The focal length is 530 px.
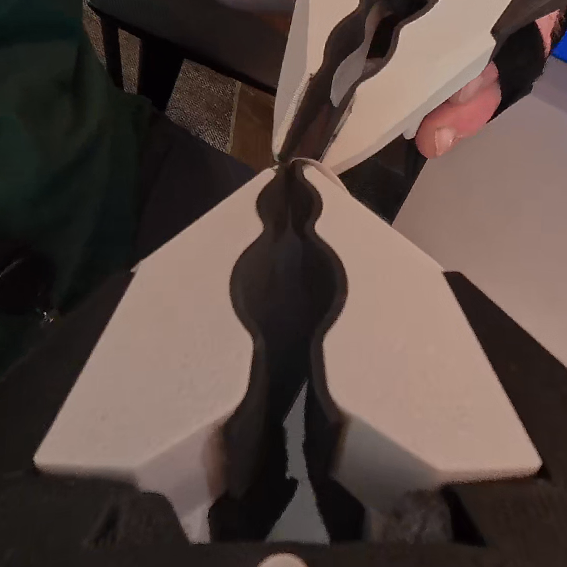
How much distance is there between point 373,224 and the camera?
106 mm

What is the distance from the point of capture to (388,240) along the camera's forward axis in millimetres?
102

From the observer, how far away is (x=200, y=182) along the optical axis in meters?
0.446

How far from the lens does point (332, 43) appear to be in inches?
5.83

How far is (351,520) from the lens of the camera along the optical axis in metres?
0.213
